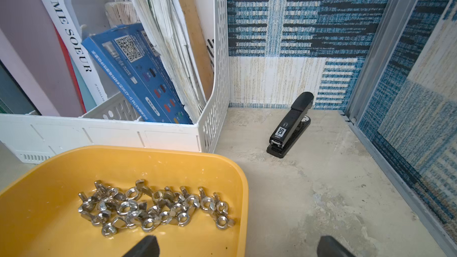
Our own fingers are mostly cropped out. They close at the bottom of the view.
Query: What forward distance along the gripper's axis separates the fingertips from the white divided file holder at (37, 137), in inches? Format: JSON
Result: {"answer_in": 6.6}
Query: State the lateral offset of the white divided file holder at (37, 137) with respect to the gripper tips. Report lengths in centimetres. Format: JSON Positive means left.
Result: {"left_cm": 29.7}
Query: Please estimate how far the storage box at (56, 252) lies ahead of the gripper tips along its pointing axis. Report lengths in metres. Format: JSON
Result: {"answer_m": 0.057}
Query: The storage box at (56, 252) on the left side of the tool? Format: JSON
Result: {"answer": true}
